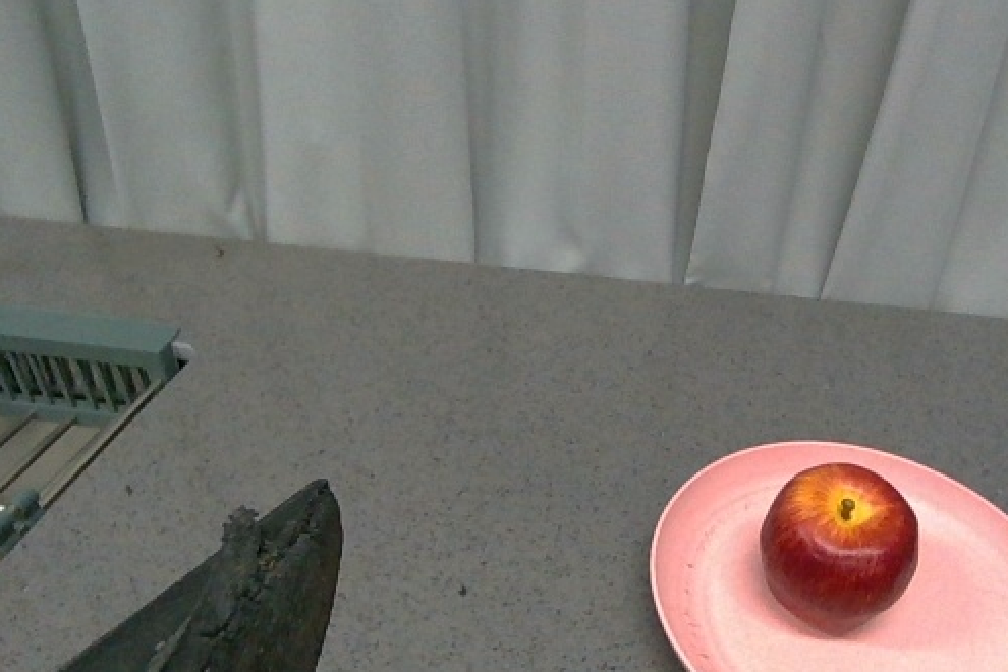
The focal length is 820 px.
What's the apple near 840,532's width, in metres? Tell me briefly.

A gripper closing on the apple near 840,532 needs an opening of about 0.083 metres.

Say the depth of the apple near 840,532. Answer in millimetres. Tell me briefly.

From the lens, the apple near 840,532 is about 398 millimetres away.

